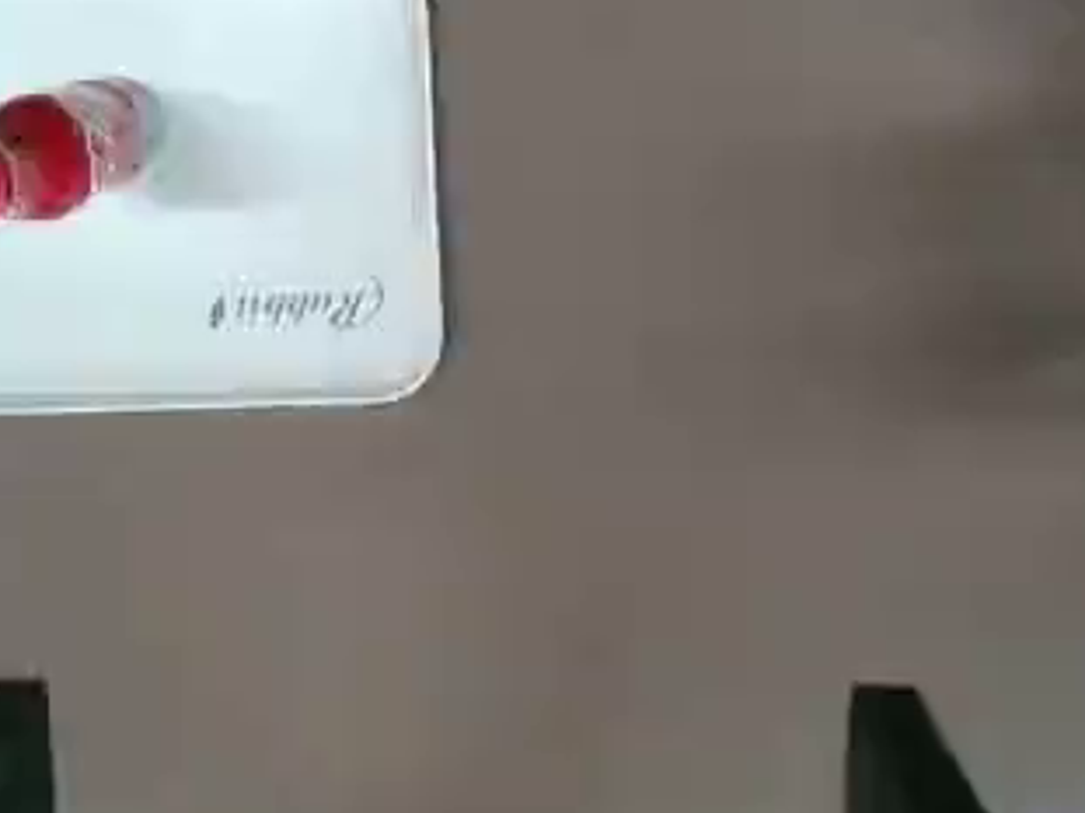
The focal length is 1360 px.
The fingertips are 51.0 cm off the table.
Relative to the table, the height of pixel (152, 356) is 0.0 cm.
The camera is 65.3 cm above the table.
